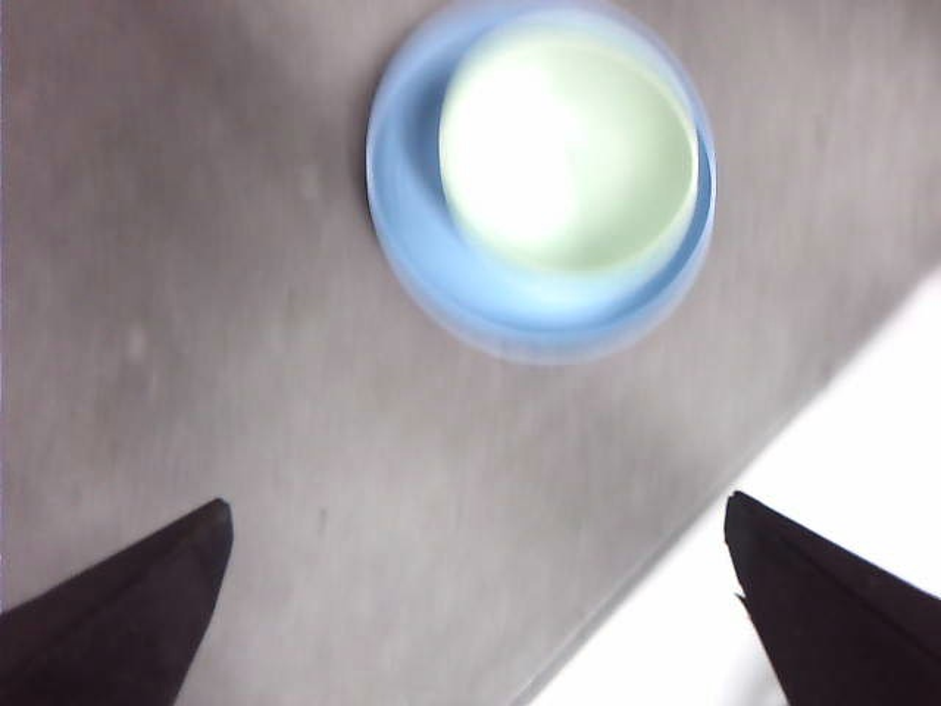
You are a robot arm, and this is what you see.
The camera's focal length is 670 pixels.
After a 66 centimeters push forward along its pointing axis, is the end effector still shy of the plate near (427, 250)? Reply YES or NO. NO.
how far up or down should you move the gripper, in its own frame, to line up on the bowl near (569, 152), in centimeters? It's 4.5 centimeters up in the gripper's frame.
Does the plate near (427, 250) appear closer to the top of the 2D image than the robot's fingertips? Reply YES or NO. YES.
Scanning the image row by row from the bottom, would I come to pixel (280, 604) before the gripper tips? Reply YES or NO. YES.
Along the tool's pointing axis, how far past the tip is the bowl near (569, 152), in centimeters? 30.4 centimeters ahead.
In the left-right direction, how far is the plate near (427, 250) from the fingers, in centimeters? Maybe 3.1 centimeters to the left.
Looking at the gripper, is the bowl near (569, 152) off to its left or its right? Should be right.
